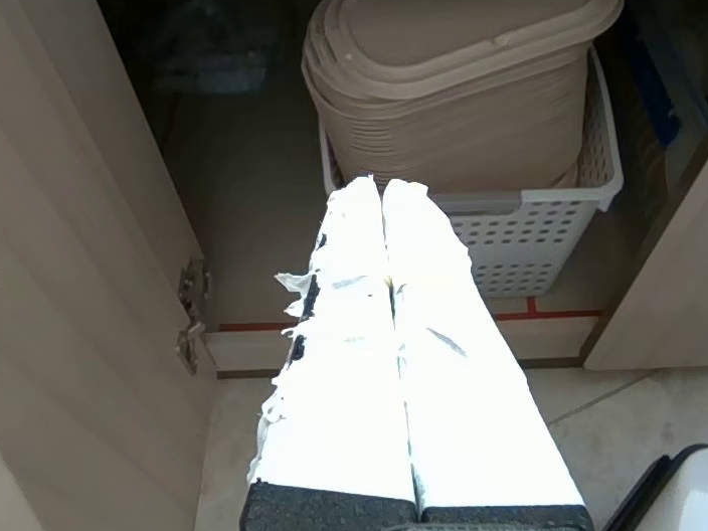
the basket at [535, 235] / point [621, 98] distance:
0.194 m.
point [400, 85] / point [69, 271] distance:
0.267 m.
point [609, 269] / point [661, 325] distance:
0.129 m.
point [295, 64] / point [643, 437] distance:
0.672 m.
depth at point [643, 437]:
0.737 m.
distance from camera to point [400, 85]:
0.487 m.
